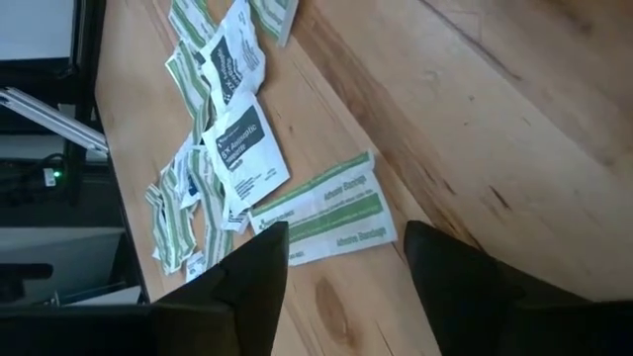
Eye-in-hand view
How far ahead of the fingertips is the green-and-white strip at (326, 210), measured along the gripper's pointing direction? 0.024 m
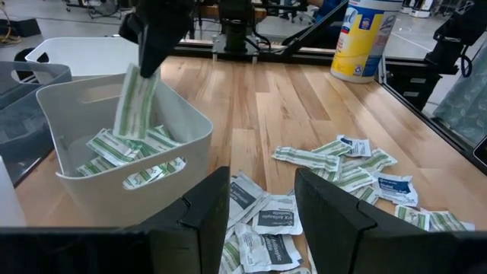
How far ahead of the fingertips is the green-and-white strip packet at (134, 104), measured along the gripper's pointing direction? 0.200 m
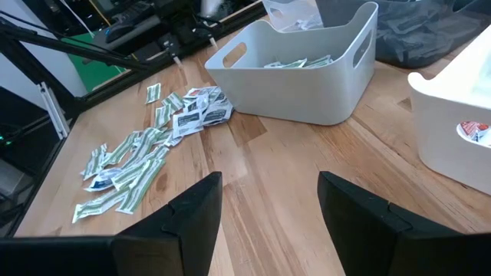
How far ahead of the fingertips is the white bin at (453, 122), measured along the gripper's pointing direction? 0.054 m
